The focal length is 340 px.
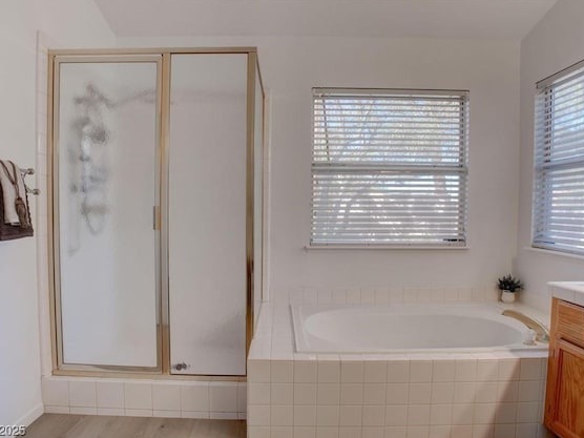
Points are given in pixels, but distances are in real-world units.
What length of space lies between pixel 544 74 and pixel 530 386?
2045 mm

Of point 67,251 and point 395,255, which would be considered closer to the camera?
point 67,251

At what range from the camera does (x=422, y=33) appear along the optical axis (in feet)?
8.24

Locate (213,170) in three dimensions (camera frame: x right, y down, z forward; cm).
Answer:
(-51, -32, 227)

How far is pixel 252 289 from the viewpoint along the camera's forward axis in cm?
211

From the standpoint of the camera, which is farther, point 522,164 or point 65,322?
point 522,164

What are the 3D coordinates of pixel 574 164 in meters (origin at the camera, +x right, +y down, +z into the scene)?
(1.78, -0.34, 2.11)

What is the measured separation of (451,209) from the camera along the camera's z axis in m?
2.62

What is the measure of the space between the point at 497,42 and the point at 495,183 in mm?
1070

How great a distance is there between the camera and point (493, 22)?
2413mm

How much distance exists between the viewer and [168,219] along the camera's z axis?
2.07 meters

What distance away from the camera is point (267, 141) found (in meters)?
2.56

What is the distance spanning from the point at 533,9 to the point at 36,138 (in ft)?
10.6

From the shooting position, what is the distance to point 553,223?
2.29 metres

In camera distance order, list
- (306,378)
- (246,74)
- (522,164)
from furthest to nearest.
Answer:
(522,164)
(246,74)
(306,378)

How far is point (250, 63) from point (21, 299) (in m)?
1.76

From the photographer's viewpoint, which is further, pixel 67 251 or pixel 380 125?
pixel 380 125

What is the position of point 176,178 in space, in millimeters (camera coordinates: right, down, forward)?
(-721, -257, 2177)

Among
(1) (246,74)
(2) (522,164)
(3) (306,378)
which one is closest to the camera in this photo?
(3) (306,378)

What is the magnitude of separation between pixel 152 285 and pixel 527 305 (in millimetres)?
2671

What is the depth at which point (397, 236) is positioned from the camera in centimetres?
262

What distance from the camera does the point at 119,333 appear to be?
2.31 m

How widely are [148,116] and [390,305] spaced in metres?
2.15
